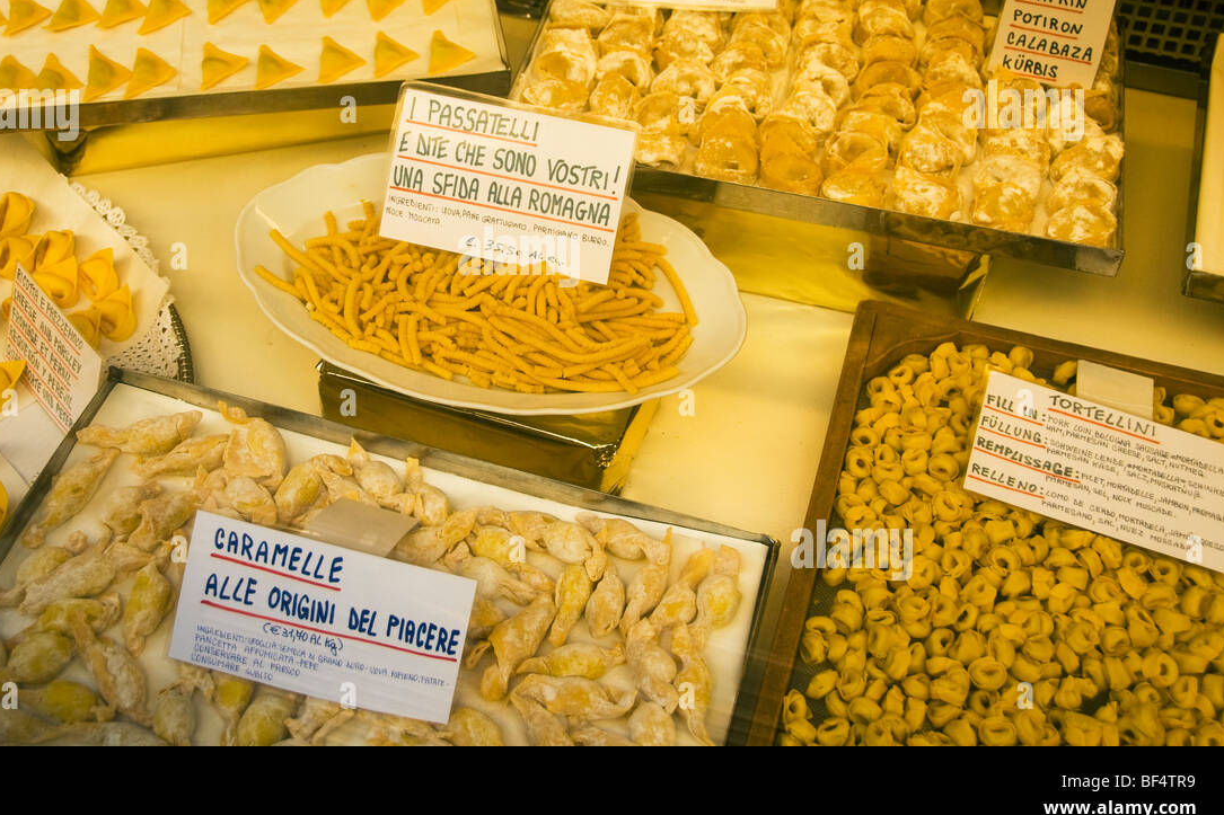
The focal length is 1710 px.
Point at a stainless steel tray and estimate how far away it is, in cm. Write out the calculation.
Pixel: (337, 441)
Endpoints: (7, 522), (777, 543)
Apparent size = √((777 - 7)² + (543 - 522)²) = 770 px
Actual size ≈ 39.6 cm
Depth = focal length × actual size / apparent size = 1710 × 39.6 / 770 = 87.9 cm
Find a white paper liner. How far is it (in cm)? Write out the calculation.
Pixel: (460, 496)
Endpoints: (3, 567), (748, 613)
Apparent size = √((748 - 3)² + (613 - 567)²) = 746 px
Actual size ≈ 36.4 cm
Depth = focal length × actual size / apparent size = 1710 × 36.4 / 746 = 83.4 cm
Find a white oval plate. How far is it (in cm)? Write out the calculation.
Pixel: (367, 184)
Endpoints: (235, 250), (740, 343)
Apparent size = √((740 - 235)² + (343 - 250)²) = 513 px
Actual size ≈ 30.2 cm
Depth = focal length × actual size / apparent size = 1710 × 30.2 / 513 = 100.7 cm
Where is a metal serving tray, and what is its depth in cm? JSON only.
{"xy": [196, 100], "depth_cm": 110.9}
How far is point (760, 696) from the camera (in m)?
0.811
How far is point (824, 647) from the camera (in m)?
0.844
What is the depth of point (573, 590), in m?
0.848
